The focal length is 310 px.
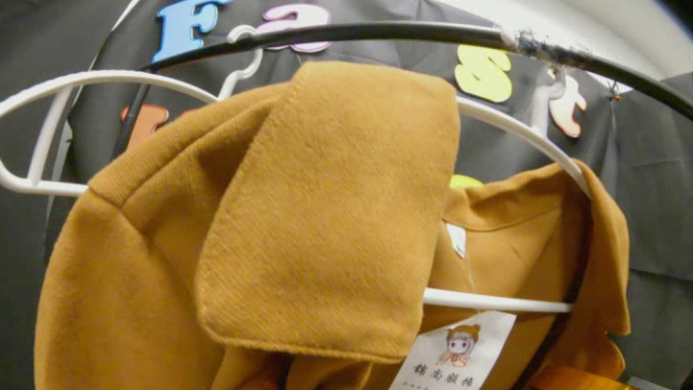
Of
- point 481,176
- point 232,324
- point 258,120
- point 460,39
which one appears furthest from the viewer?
point 481,176

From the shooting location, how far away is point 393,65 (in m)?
0.680

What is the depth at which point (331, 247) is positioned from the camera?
6.9 centimetres

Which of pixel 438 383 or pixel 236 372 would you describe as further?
pixel 438 383

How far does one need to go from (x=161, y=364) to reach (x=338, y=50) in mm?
770

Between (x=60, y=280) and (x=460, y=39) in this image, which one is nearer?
(x=60, y=280)

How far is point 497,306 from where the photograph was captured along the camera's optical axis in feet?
0.393

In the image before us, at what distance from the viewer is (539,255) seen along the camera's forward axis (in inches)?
5.62

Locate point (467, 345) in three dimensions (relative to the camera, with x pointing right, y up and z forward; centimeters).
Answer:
(6.0, -7.6, 12.0)

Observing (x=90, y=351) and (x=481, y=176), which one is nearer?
(x=90, y=351)

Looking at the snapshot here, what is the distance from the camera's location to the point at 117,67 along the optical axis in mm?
623

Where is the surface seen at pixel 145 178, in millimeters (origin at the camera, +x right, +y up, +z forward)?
(-59, 8, 77)

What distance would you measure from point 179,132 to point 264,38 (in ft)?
0.565

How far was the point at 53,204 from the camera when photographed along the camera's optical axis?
54.5 centimetres

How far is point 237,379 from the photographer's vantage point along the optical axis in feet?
0.293

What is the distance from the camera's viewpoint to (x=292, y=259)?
67mm

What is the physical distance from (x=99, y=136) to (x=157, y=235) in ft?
2.614

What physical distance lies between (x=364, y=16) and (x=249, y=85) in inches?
15.14

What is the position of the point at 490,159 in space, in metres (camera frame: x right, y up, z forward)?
(0.329, 0.099, 0.647)

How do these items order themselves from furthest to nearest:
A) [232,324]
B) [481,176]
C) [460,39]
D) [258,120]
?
[481,176]
[460,39]
[258,120]
[232,324]

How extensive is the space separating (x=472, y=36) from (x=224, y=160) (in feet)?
0.523

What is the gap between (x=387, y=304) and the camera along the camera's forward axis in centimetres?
7.1

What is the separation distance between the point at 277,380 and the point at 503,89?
2.691ft
